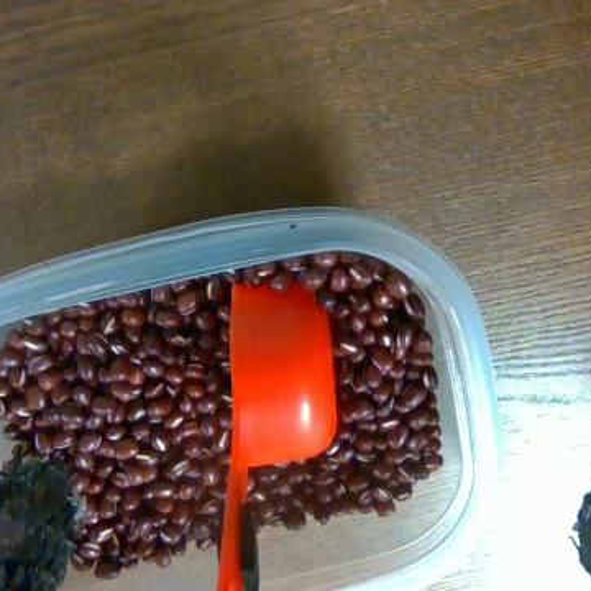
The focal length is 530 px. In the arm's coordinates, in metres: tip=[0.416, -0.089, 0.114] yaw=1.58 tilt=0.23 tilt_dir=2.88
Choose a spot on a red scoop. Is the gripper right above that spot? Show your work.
Red scoop: at (283, 386)
Where the gripper would land: (323, 374)
Gap right in the picture ≈ -0.011 m
Gap up in the picture ≈ -0.002 m
Picture right, in the arm's axes = (cos(yaw), sin(yaw)) = (cos(1.58), sin(1.58)) = (-0.009, 1.000)
Picture up, in the arm's axes = (-sin(yaw), cos(yaw)) = (-1.000, -0.009)
Move = gap right * picture right + gap up * picture up = -0.011 * (-0.009, 1.000) + (-0.002) * (-1.000, -0.009) = (0.002, -0.011) m
New position = tip + move = (0.416, -0.089) + (0.002, -0.011) = (0.418, -0.100) m
Length of the move = sqrt(0.002^2 + (-0.011)^2) = 0.011 m
Lined up (within 0.02 m)? 0.011 < 0.02, so yes
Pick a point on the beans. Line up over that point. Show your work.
Beans: at (127, 409)
Where the gripper would land: (323, 374)
Gap right in the picture ≈ -0.061 m
Gap up in the picture ≈ -0.016 m
Picture right, in the arm's axes = (cos(yaw), sin(yaw)) = (cos(1.58), sin(1.58)) = (-0.009, 1.000)
Picture up, in the arm's axes = (-sin(yaw), cos(yaw)) = (-1.000, -0.009)
Move = gap right * picture right + gap up * picture up = -0.061 * (-0.009, 1.000) + (-0.016) * (-1.000, -0.009) = (0.017, -0.061) m
New position = tip + move = (0.416, -0.089) + (0.017, -0.061) = (0.433, -0.150) m
Length of the move = sqrt(0.017^2 + (-0.061)^2) = 0.063 m
Lined up already (within 0.02 m)? 0.063 >= 0.02, so no
